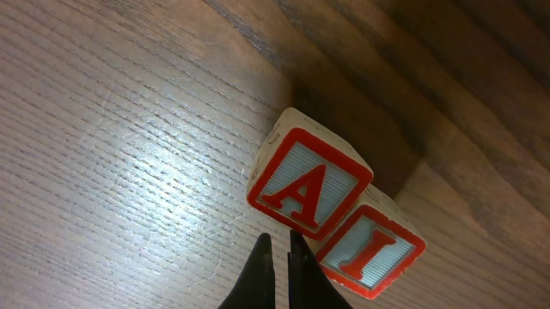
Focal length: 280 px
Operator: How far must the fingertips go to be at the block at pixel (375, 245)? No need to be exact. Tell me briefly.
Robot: That's about 0.03 m.
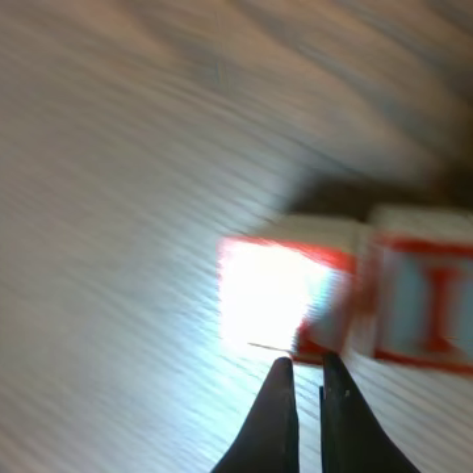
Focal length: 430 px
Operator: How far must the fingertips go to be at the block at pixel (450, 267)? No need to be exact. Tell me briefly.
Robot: That's about 0.04 m.
